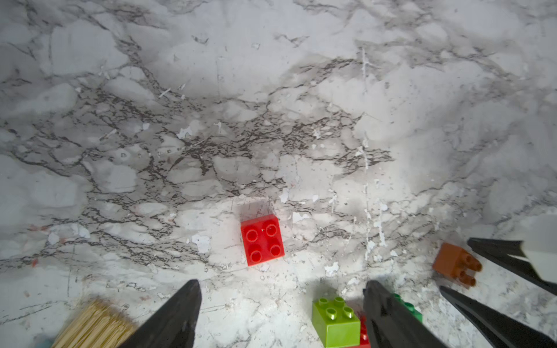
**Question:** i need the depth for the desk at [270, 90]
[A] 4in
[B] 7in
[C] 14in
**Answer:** [B]

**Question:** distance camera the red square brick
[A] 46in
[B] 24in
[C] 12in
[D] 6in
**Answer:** [D]

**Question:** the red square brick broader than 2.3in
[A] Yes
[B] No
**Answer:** [B]

